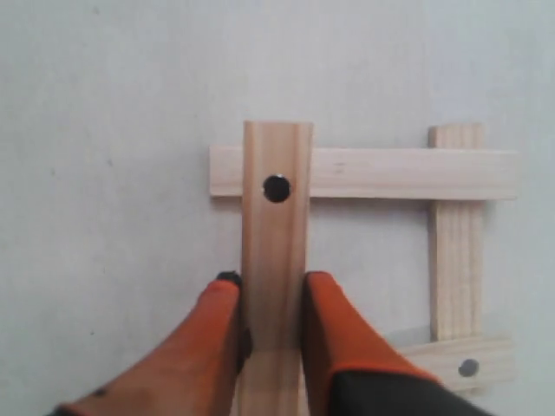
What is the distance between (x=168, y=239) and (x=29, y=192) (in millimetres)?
48

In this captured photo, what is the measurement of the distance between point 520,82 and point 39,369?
207mm

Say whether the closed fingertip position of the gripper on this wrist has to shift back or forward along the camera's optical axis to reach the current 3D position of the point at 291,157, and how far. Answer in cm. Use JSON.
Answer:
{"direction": "back", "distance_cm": 1.9}

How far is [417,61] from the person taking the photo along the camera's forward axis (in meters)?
0.157

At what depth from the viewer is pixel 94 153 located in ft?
0.478

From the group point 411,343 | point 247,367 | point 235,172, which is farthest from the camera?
point 411,343

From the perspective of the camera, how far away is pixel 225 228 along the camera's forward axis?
0.512 ft

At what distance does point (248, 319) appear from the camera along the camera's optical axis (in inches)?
3.51

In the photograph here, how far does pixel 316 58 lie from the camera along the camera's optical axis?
15.1 centimetres

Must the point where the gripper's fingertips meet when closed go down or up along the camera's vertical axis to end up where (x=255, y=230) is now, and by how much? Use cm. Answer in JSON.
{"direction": "up", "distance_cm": 2.2}

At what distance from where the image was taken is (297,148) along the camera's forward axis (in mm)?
101

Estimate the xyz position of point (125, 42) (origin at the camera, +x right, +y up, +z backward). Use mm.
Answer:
(-50, 49, -141)

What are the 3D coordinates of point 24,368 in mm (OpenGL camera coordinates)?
(-90, -64, -154)

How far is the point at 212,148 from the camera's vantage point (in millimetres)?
145

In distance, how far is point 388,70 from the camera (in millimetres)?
156

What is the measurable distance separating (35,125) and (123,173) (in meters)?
0.031

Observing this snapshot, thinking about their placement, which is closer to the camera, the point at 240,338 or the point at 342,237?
the point at 240,338

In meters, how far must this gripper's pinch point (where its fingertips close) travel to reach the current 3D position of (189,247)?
0.048

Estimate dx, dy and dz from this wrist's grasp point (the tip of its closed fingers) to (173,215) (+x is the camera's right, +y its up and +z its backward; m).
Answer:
(-0.036, 0.023, -0.033)

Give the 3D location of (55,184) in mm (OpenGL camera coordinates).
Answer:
(-75, 2, -146)

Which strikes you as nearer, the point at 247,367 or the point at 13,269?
the point at 247,367

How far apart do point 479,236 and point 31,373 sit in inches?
6.85

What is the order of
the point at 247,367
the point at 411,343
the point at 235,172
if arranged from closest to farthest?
the point at 247,367
the point at 235,172
the point at 411,343

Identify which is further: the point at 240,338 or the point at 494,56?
the point at 494,56

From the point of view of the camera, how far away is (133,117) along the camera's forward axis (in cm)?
14.6

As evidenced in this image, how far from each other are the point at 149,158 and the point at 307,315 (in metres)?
0.085
